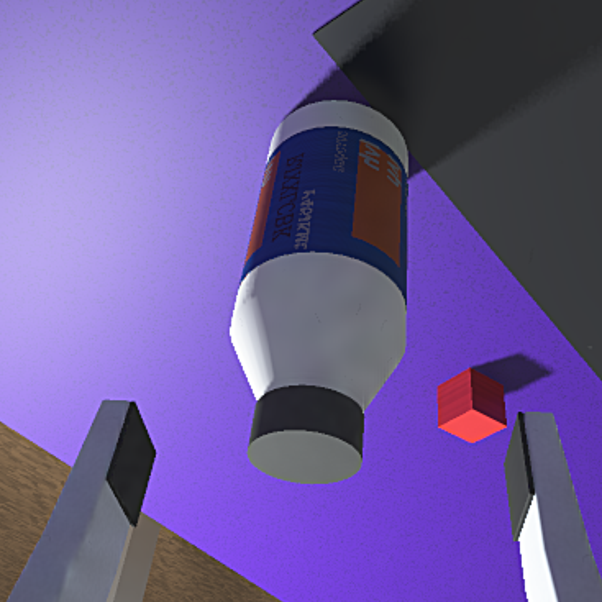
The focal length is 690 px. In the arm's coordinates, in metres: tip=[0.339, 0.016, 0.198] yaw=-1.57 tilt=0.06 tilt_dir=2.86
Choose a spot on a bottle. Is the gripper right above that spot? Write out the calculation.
Bottle: pixel (323, 289)
Spot straight below the gripper: (363, 40)
Offset right in the picture ~ -0.007 m
Offset up in the picture ~ -0.023 m
Picture right, in the arm's axes = (cos(yaw), sin(yaw)) = (cos(-1.57), sin(-1.57)) = (0.001, -1.000)
Picture up, in the arm's axes = (-sin(yaw), cos(yaw)) = (1.000, 0.001)
Move = offset right * picture right + offset up * picture up = -0.007 * (0.001, -1.000) + (-0.023) * (1.000, 0.001) = (-0.023, 0.007) m
Goal = tip + move = (0.339, 0.016) + (-0.023, 0.007) = (0.316, 0.023) m
Length of the move = sqrt((-0.023)**2 + 0.007**2) = 0.024 m
Lined up (within 0.02 m)? 0.024 >= 0.02, so no
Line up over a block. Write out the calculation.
Block: pixel (471, 405)
Spot straight below the gripper: (363, 40)
Offset right in the picture ~ 0.054 m
Offset up in the picture ~ -0.186 m
Picture right, in the arm's axes = (cos(yaw), sin(yaw)) = (cos(-1.57), sin(-1.57)) = (0.001, -1.000)
Picture up, in the arm's axes = (-sin(yaw), cos(yaw)) = (1.000, 0.001)
Move = offset right * picture right + offset up * picture up = 0.054 * (0.001, -1.000) + (-0.186) * (1.000, 0.001) = (-0.186, -0.054) m
Goal = tip + move = (0.339, 0.016) + (-0.186, -0.054) = (0.153, -0.038) m
Length of the move = sqrt((-0.186)**2 + (-0.054)**2) = 0.194 m
Already lined up (within 0.02 m)? 0.194 >= 0.02, so no
